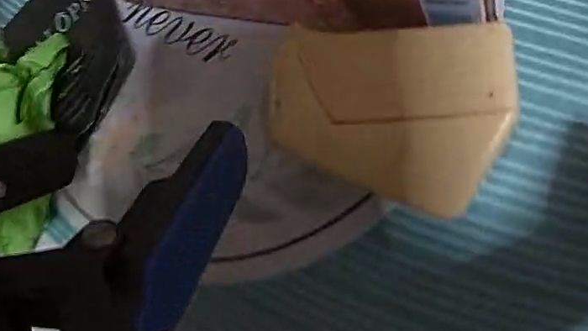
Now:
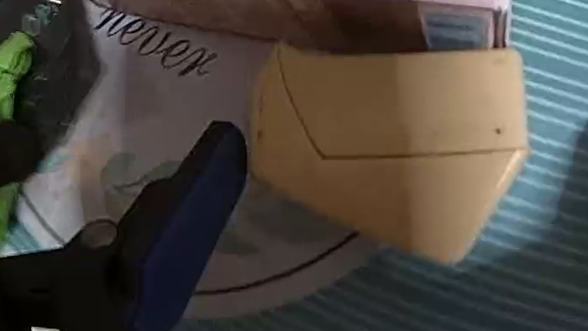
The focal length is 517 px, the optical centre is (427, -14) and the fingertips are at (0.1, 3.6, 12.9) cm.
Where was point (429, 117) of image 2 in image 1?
[428, 84]
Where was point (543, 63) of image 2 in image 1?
[535, 38]
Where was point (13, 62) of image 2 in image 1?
[51, 60]
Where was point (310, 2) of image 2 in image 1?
out of view
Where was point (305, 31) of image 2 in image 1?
[316, 12]
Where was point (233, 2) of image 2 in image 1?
out of view
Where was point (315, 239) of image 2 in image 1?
[328, 205]
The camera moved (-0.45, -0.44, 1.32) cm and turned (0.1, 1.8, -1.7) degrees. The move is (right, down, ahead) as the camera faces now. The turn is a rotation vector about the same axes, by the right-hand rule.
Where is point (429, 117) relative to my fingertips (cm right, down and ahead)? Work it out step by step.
Match in image 1: (428, 84)
Lens distortion: small
With the camera's turn undone = (428, 84) rotated by (-0.1, -1.8, 1.7) degrees = (409, 85)
Parallax in y = 85 - 117 = -32 px
Pixels from centre = 85 - (-14) = 99 px
Depth = (focal length * move down - pixels from centre * move ahead) / parallax = (517 * (-0.44) - 99 * 1.32) / (-32) = (-227.48 - 130.68) / (-32) = -358.16 / (-32) = 11.2 cm
Right of the camera = (x - centre x) * depth / focal length = (429 - 427) * 11.2 / 517 = 0.0 cm
Down from the camera = (y - centre y) * depth / focal length = (117 - (-14)) * 11.2 / 517 = 2.8 cm
Offset = (right, down, depth) - fingertips = (0.0, 2.8, 11.2) - (0.1, 3.6, 12.9) = (-0.1, -0.8, -1.7) cm
Between the fingers? maybe
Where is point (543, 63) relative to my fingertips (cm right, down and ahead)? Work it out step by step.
Match in image 1: (535, 38)
Lens distortion: small
With the camera's turn undone = (535, 38) rotated by (-0.1, -1.8, 1.7) degrees = (517, 42)
Parallax in x = 517 - 543 = -26 px
Pixels from centre = 517 - 427 = 90 px
Depth = (focal length * move right - pixels from centre * move ahead) / parallax = (517 * (-0.45) - 90 * 1.32) / (-26) = (-232.65 - 118.8) / (-26) = -351.45 / (-26) = 13.5 cm
Right of the camera = (x - centre x) * depth / focal length = (543 - 427) * 13.5 / 517 = 3.0 cm
Down from the camera = (y - centre y) * depth / focal length = (63 - (-14)) * 13.5 / 517 = 2.0 cm
Offset = (right, down, depth) - fingertips = (3.0, 2.0, 13.5) - (0.1, 3.6, 12.9) = (2.9, -1.6, 0.6) cm
Between the fingers? maybe
